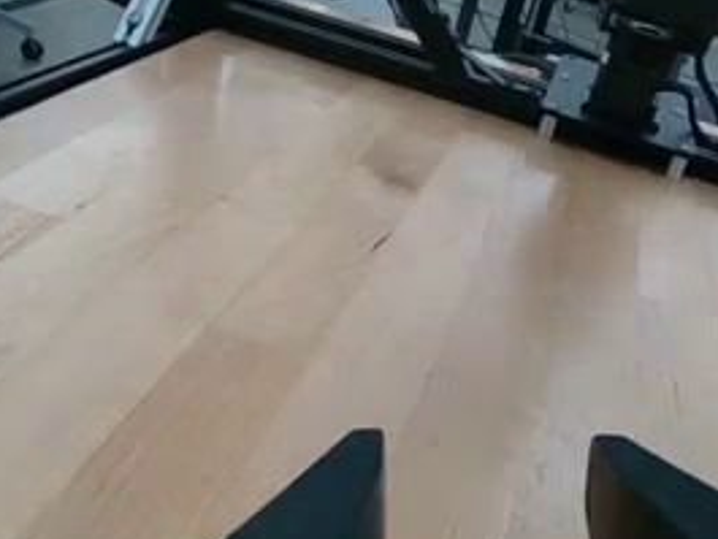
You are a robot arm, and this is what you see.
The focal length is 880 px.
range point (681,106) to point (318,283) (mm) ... 443
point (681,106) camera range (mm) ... 730
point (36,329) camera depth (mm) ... 348
